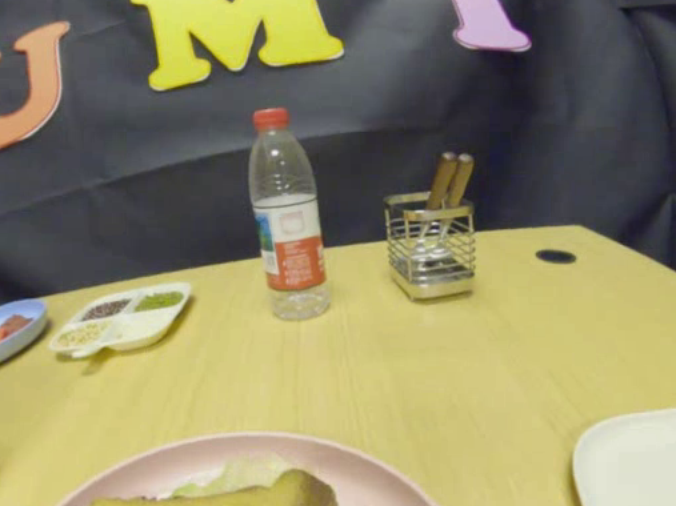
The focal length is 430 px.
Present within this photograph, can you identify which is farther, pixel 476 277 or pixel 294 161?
pixel 476 277

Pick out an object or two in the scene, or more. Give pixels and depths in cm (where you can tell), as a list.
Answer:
- wire holder [432, 244]
- pale wooden desk [436, 388]: 27.4 cm
- divided white tray [120, 318]: 43.6 cm
- water bottle [287, 217]

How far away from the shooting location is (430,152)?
744 mm

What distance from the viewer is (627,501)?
13.8 centimetres

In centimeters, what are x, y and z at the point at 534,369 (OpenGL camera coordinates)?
(14.7, -9.0, -28.3)

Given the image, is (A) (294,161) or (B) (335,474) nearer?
(B) (335,474)

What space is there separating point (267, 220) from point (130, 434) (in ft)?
0.781

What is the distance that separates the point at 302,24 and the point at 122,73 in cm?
33.6

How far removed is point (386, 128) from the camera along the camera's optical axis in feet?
2.386

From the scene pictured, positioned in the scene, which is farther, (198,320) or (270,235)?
(198,320)

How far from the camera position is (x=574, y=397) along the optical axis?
0.794 feet

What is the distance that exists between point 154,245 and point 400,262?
1.575 feet

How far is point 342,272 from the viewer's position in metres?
0.560

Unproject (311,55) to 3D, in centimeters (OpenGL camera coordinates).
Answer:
(-3.4, 41.4, -69.0)

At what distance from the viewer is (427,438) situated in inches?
8.76

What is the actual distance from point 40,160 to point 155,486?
0.772m

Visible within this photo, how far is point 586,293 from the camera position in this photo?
1.346 ft

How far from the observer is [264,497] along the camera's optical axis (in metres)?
0.111
